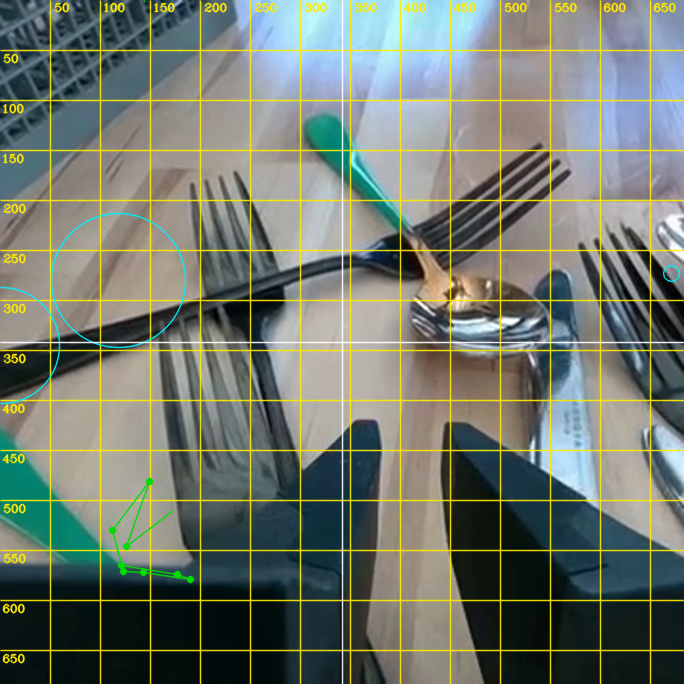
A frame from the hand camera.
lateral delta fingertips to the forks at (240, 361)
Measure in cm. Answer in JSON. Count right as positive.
{"right_cm": -4.6}
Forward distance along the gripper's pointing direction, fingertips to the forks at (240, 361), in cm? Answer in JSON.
{"result_cm": 8.3}
